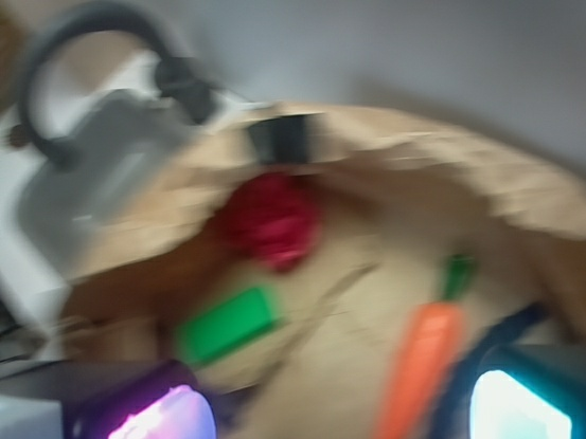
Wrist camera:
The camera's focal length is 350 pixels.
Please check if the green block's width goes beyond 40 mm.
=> nope
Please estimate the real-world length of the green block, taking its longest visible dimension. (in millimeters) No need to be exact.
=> ~69 mm
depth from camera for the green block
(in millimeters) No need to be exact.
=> ~218 mm
